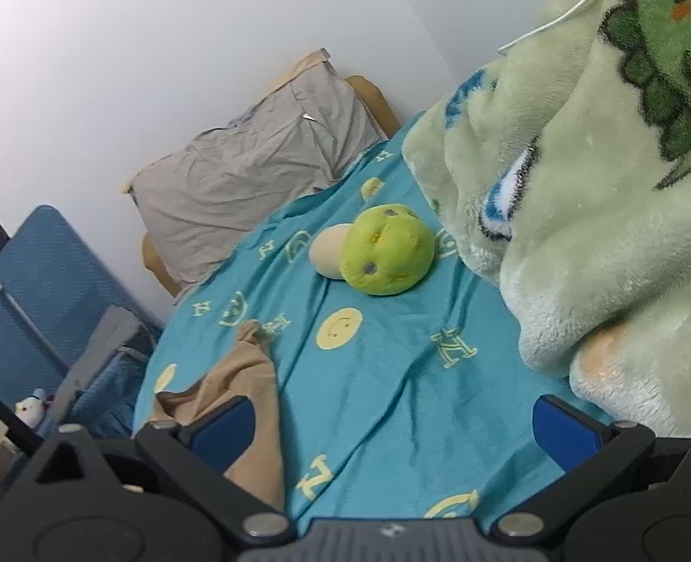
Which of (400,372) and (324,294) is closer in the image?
(400,372)

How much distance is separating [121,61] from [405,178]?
38.08 inches

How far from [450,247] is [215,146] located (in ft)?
2.601

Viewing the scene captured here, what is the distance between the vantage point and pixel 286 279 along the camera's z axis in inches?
29.06

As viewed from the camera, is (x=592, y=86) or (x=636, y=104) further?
(x=592, y=86)

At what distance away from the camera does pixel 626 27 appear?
0.632 feet

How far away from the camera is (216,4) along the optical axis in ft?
3.487

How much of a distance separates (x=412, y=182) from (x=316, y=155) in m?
0.376

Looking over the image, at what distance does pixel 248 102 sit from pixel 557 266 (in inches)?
46.69

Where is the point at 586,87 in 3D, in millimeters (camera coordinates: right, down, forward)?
(142, -120, 217)

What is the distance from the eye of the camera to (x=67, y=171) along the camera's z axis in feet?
3.862

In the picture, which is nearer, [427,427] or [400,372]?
[427,427]

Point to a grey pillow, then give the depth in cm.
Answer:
[259,173], 106.6 cm

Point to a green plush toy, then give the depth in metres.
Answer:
(388, 252), 0.530 metres

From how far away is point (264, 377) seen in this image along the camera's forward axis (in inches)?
19.93

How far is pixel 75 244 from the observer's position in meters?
1.262

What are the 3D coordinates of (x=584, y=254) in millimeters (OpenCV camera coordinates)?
(107, -13, 176)

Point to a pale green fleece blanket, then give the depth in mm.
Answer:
(681, 226), 123 mm

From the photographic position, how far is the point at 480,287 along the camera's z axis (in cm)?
46.4

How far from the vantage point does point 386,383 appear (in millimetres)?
425
